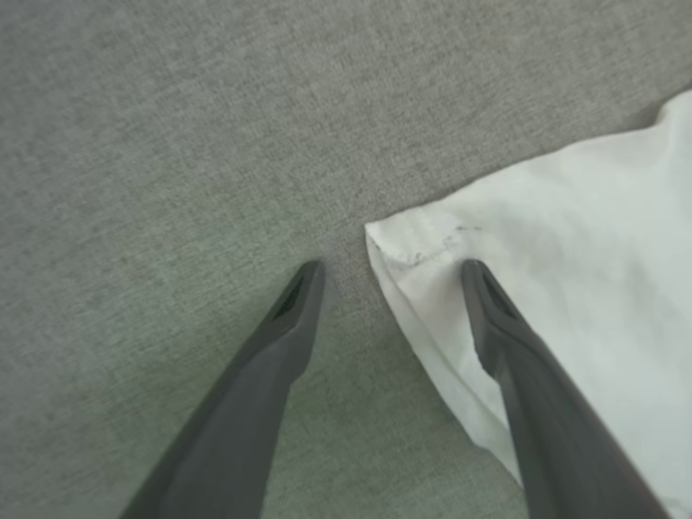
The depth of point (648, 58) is 9 cm.
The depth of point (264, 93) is 9 cm.
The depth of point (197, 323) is 10 cm.
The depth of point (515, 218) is 9 cm.
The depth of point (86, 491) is 11 cm.
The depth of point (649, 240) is 9 cm.
